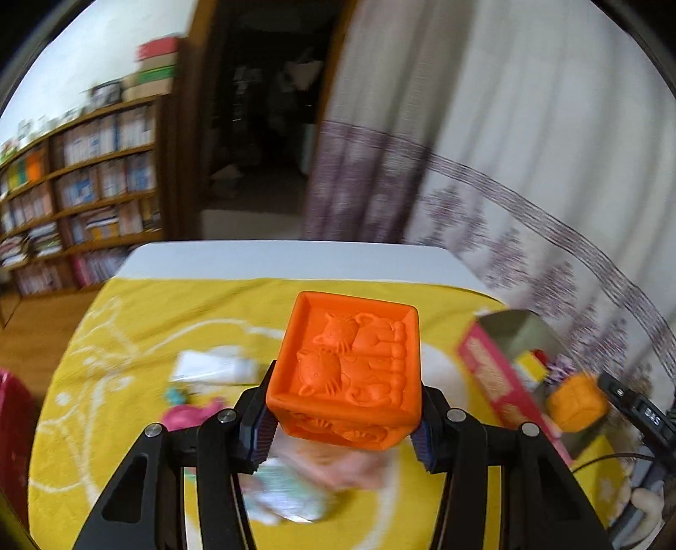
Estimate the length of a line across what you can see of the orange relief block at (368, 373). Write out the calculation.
Actual size: about 5.1 cm
Edges: (276, 361), (421, 381)
Size in pixels = sqrt((421 - 276)^2 + (381 - 361)^2) = 146 px
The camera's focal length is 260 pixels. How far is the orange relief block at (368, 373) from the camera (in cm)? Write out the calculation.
Depth = focal length * actual size / size in pixels = 260 * 5.1 / 146 = 9.1 cm
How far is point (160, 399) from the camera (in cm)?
21.1
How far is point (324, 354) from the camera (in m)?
0.09
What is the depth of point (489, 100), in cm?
44.0
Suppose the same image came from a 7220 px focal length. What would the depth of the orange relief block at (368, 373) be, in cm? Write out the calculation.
Depth = focal length * actual size / size in pixels = 7220 * 5.1 / 146 = 252.2 cm
